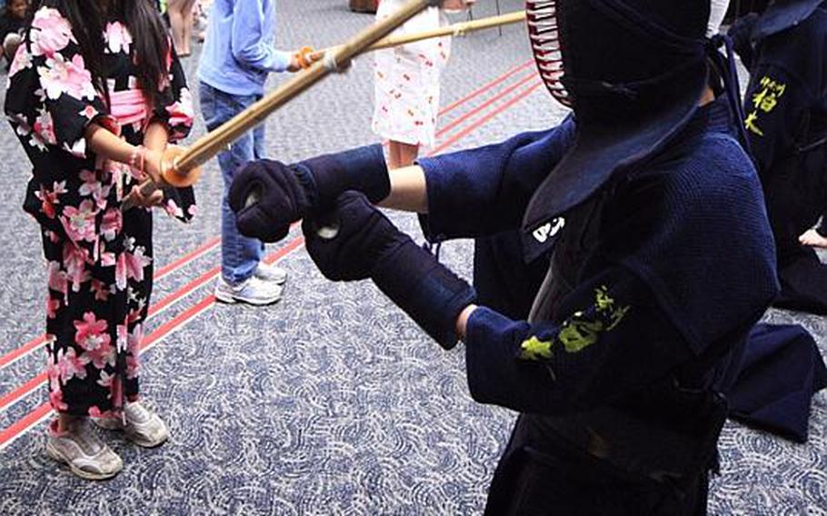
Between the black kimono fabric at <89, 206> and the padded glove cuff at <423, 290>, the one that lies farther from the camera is the black kimono fabric.
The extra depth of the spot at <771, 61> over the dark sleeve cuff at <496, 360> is 1.6 meters.
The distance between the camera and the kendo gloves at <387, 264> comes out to 2.0 meters.
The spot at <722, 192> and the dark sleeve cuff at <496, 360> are 0.4 meters apart.
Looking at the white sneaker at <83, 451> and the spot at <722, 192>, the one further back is the white sneaker at <83, 451>.
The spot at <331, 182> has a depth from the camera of 2.1 meters.
